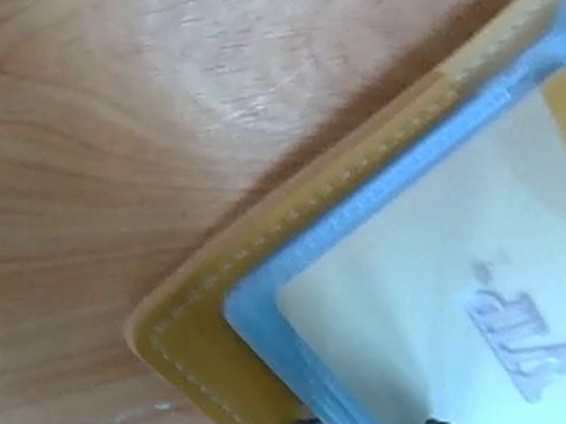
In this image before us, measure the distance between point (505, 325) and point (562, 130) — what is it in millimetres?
33

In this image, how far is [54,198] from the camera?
121 millimetres

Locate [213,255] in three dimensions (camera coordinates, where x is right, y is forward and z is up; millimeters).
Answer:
(-10, 131, -6)

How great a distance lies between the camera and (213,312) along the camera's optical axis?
134 mm

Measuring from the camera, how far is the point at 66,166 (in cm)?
12.0

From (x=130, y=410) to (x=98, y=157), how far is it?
0.130ft

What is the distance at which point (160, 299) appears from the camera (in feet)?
0.430

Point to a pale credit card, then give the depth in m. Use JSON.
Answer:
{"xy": [478, 321], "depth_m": 0.147}

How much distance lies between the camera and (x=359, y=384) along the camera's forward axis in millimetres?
145

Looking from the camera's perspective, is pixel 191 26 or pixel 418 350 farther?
pixel 418 350

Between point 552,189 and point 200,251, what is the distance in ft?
0.182

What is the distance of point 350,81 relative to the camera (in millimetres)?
129

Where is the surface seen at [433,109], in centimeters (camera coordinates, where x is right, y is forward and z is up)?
(2.2, 13.3, 1.5)

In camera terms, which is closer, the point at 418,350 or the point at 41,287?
the point at 41,287

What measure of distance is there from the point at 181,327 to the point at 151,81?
0.035 meters

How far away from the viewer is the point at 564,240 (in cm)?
14.6

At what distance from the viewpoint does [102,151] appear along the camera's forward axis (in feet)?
0.398
